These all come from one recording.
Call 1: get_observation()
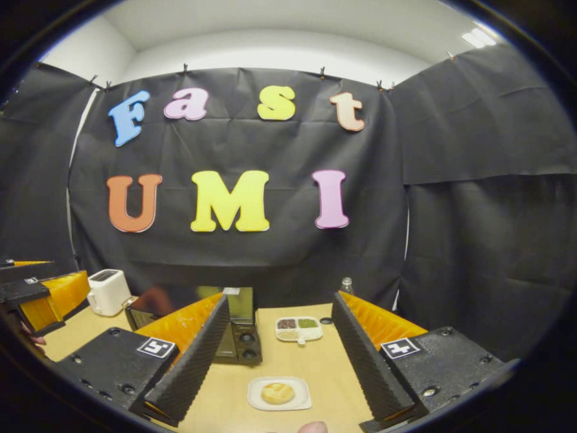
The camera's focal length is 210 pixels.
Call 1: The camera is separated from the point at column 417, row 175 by 91.8 centimeters.
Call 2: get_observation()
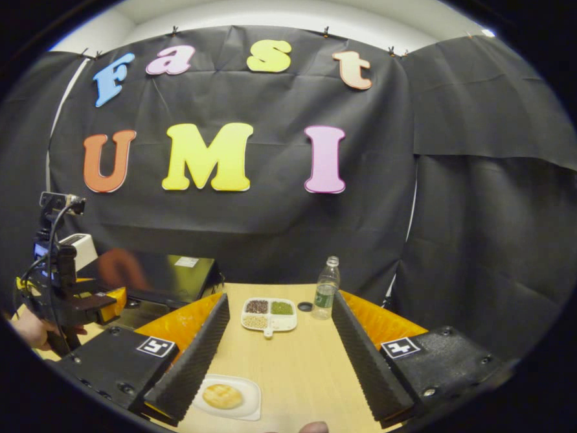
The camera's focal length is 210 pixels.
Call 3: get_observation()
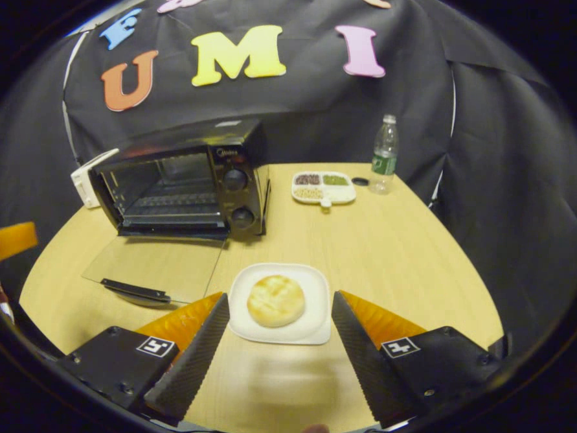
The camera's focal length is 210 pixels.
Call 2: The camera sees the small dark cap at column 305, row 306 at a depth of 58.4 centimeters.
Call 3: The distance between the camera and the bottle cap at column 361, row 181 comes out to 54.4 centimeters.
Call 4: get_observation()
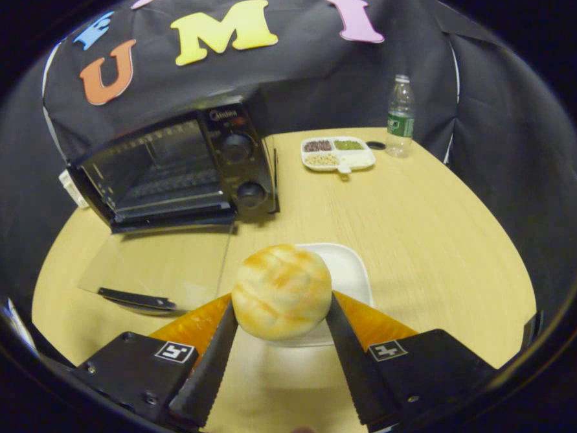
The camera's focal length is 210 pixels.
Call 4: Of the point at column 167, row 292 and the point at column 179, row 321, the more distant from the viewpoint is the point at column 167, row 292.
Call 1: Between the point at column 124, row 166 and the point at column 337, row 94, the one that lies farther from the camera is the point at column 337, row 94.
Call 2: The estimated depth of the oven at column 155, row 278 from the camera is 35.8 centimeters.
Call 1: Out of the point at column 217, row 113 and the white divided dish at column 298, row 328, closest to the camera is the white divided dish at column 298, row 328.
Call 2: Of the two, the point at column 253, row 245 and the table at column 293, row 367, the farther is the point at column 253, row 245.
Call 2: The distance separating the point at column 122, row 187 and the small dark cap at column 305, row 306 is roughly 87.2 centimeters.
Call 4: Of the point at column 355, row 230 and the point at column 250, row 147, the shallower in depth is the point at column 250, row 147.
